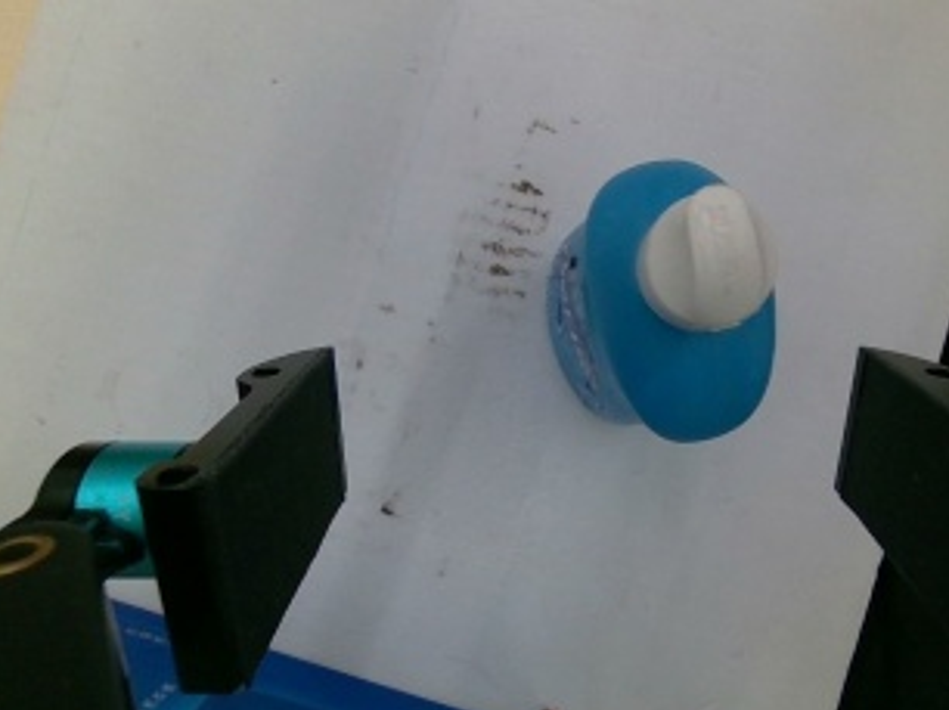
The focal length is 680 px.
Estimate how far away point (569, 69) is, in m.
0.354
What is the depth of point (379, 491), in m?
0.346
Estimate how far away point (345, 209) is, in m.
0.347
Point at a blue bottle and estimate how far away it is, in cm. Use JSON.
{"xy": [683, 320], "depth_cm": 16.5}
